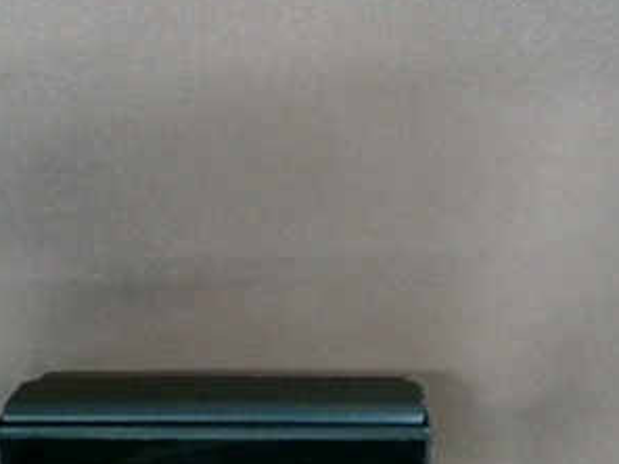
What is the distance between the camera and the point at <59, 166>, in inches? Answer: 5.3 in
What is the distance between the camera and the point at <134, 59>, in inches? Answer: 5.1 in
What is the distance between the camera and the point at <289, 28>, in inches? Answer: 5.0 in
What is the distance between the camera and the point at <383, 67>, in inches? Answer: 5.1 in
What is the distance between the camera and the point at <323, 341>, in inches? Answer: 5.5 in
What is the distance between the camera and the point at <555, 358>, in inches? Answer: 5.5 in
